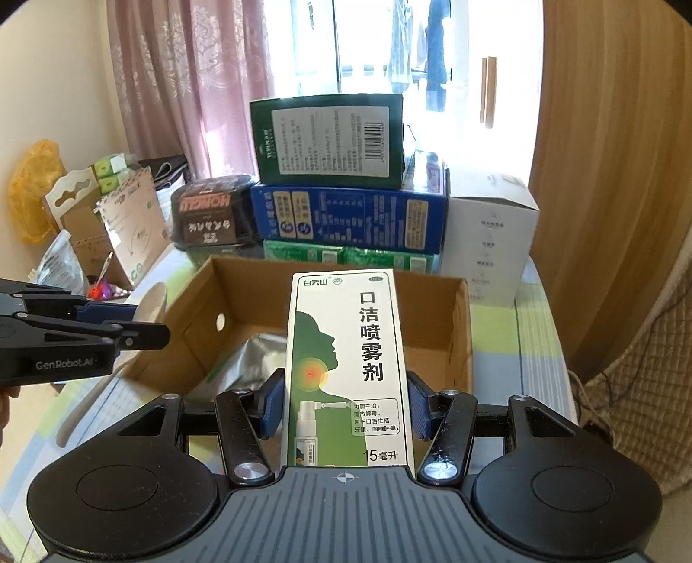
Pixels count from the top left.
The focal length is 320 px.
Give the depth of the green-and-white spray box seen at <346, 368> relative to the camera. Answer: The green-and-white spray box seen at <346, 368> lies at roughly 12.8cm from the camera.
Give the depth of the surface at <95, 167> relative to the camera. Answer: The surface at <95, 167> lies at roughly 97.9cm from the camera.
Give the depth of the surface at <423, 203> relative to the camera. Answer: The surface at <423, 203> lies at roughly 37.3cm from the camera.
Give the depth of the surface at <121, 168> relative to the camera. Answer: The surface at <121, 168> lies at roughly 100.7cm from the camera.
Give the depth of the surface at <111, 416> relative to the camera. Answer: The surface at <111, 416> lies at roughly 34.3cm from the camera.
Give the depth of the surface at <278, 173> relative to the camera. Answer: The surface at <278, 173> lies at roughly 39.6cm from the camera.
